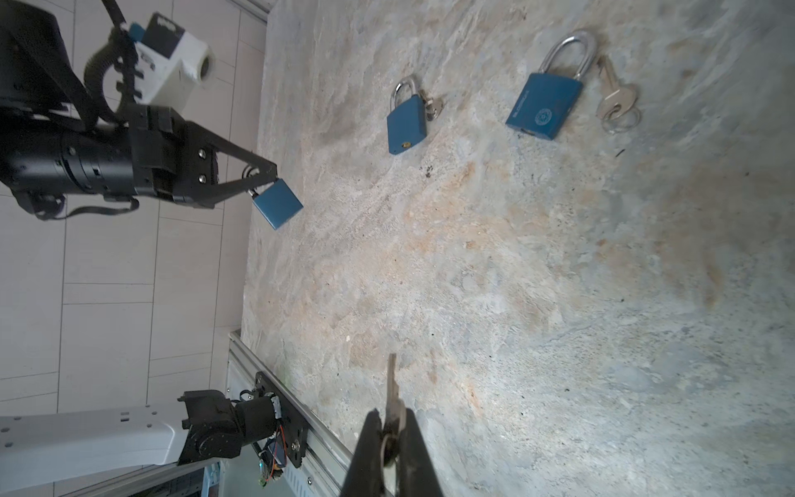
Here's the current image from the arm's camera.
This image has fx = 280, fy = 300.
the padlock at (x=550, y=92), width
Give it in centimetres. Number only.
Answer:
3.3
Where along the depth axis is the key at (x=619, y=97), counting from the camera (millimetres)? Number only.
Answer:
174
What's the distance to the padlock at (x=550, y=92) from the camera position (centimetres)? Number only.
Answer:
19.2
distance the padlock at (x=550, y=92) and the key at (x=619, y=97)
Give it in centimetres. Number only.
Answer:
3.9
